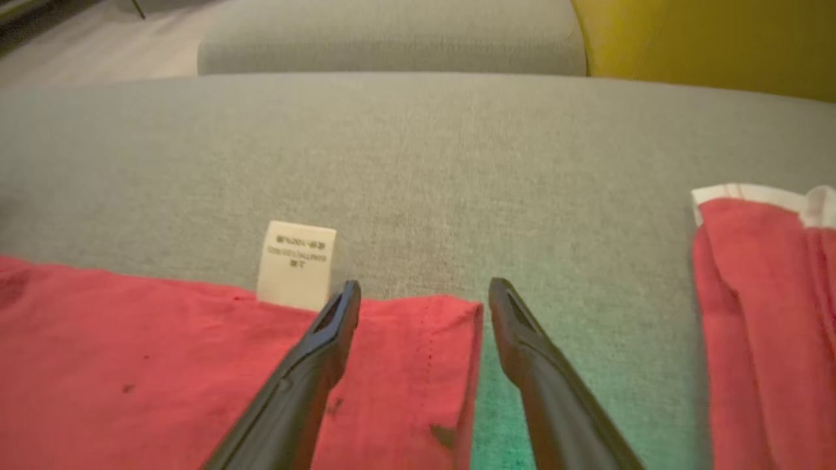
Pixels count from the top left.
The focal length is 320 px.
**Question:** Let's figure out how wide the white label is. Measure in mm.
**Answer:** 32

